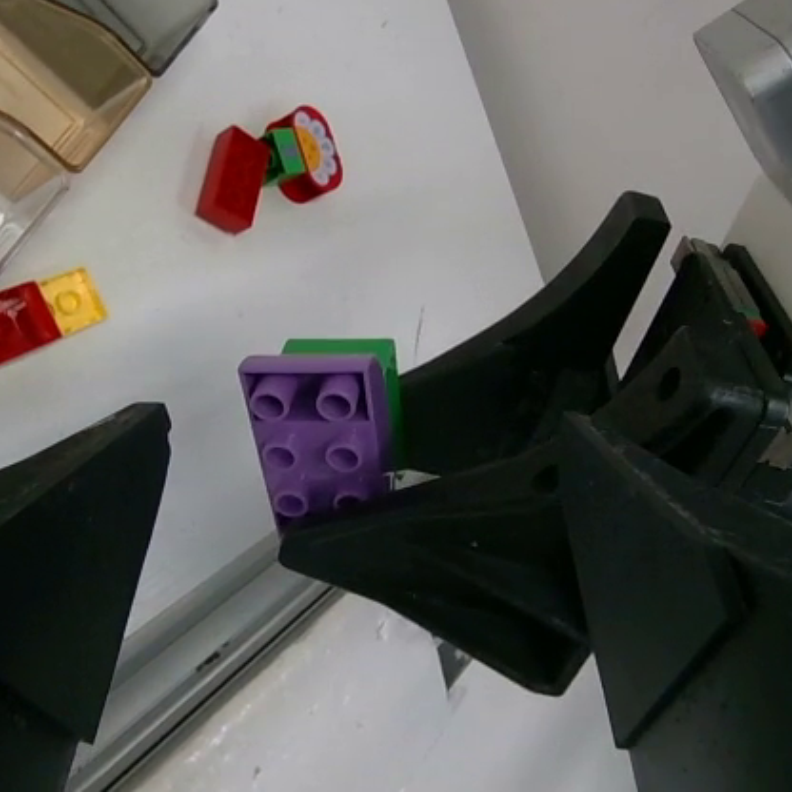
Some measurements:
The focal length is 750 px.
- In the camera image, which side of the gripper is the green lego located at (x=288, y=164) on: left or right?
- Left
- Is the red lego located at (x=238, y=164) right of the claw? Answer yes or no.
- No
